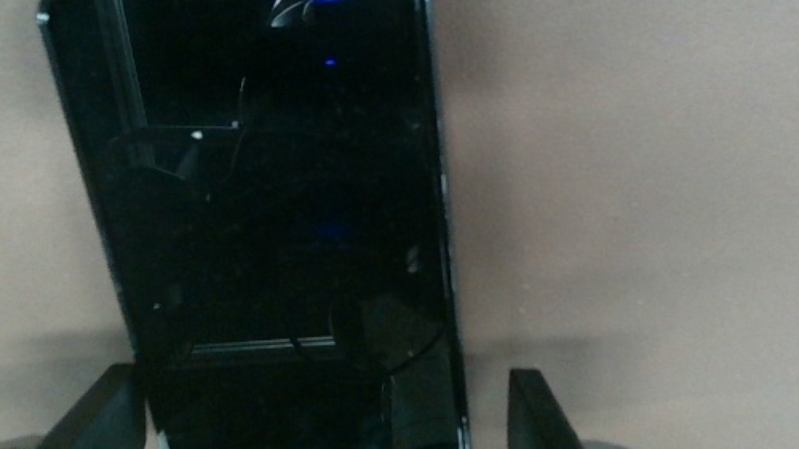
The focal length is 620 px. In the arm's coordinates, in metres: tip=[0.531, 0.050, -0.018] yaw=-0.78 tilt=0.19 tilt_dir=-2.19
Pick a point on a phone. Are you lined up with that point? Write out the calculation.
Phone: pixel (258, 186)
Going straight down, the gripper lands at: (332, 382)
Error right in the image ≈ -0.012 m
Error up in the image ≈ 0.064 m
Image right, in the arm's axes = (cos(yaw), sin(yaw)) = (cos(-0.78), sin(-0.78)) = (0.711, -0.703)
Image up, in the arm's axes = (-sin(yaw), cos(yaw)) = (0.703, 0.711)
Move = error right · image right + error up · image up = -0.012 · (0.711, -0.703) + 0.064 · (0.703, 0.711) = (0.036, 0.054) m
New position = tip + move = (0.531, 0.050) + (0.036, 0.054) = (0.567, 0.104) m
Length of the move = √(0.036² + 0.054²) = 0.065 m
Lined up (within 0.02 m)? 0.065 ≥ 0.02, so no
